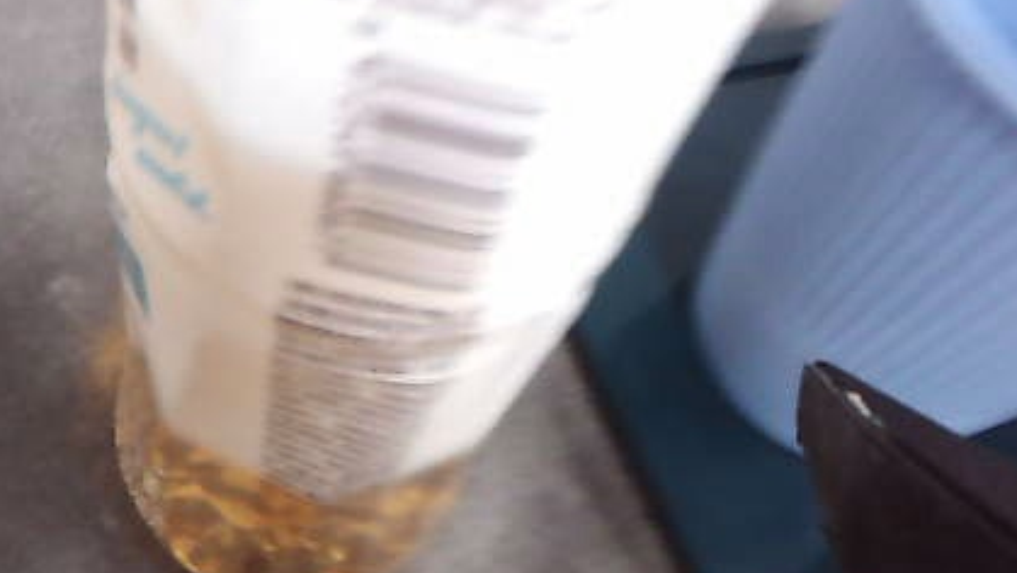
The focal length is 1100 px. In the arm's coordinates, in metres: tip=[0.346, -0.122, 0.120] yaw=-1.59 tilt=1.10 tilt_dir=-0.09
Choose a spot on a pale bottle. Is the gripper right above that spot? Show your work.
Pale bottle: pixel (401, 91)
Going straight down, the gripper lands at: (403, 403)
Error right in the image ≈ -0.008 m
Error up in the image ≈ -0.001 m
Image right, in the arm's axes = (cos(yaw), sin(yaw)) = (cos(-1.59), sin(-1.59)) = (-0.019, -1.000)
Image up, in the arm's axes = (-sin(yaw), cos(yaw)) = (1.000, -0.019)
Move = error right × image right + error up × image up = -0.008 × (-0.019, -1.000) + (-0.001) × (1.000, -0.019) = (-0.001, 0.008) m
Goal = tip + move = (0.346, -0.122) + (-0.001, 0.008) = (0.345, -0.114) m
Distance to move = √((-0.001)² + 0.008²) = 0.008 m
Lined up (within 0.02 m)? 0.008 < 0.02, so yes
